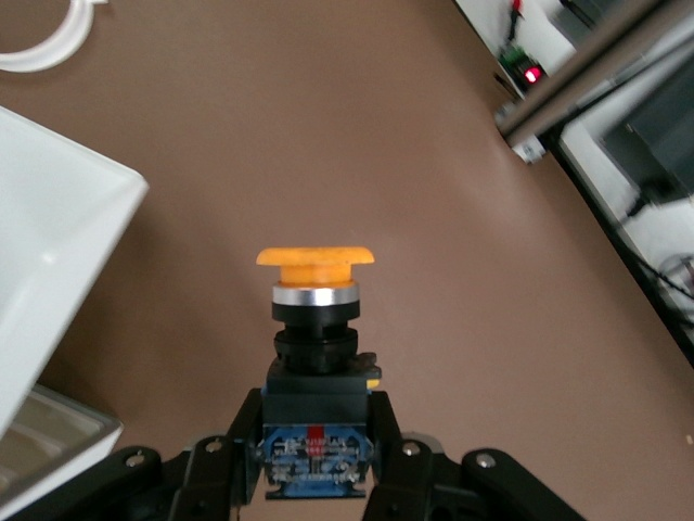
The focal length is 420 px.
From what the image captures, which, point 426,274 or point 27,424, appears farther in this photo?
point 426,274

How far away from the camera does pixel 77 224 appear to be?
27.9 cm

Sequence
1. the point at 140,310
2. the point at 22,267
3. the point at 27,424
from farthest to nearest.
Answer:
the point at 140,310 > the point at 27,424 > the point at 22,267

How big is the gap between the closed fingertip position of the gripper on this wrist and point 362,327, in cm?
32.8

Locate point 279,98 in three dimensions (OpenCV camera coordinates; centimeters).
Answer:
(-8.5, -19.8, 50.6)

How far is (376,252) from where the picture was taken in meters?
0.50

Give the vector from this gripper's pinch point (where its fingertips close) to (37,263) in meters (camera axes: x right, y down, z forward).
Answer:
(-0.195, -0.059, 0.110)

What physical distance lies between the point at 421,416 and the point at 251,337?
21.7cm

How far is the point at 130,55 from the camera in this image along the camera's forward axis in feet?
1.62

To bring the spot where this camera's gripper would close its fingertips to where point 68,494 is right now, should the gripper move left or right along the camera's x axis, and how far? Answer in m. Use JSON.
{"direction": "left", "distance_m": 0.055}

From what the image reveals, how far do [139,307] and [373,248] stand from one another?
275 millimetres

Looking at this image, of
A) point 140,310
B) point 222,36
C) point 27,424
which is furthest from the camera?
point 222,36

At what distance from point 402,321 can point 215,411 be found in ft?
0.77

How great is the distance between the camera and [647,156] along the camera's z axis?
0.53m

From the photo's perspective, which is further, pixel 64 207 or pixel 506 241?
pixel 506 241

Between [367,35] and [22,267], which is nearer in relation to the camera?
[22,267]

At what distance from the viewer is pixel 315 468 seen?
0.424 feet

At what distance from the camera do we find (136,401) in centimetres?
46.0

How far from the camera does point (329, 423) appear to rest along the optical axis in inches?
5.10

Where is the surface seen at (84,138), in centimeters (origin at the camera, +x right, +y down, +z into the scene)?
(-30.7, -14.3, 48.0)

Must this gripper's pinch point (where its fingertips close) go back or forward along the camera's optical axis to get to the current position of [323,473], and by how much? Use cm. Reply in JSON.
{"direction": "back", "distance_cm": 3.4}

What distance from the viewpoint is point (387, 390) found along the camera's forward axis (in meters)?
0.49

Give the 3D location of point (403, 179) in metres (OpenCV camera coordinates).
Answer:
(0.066, -0.100, 0.511)

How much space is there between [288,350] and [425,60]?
1.633ft

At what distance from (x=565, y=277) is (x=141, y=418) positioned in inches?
20.62

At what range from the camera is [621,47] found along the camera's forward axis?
325 millimetres

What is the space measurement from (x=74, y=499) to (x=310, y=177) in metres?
0.43
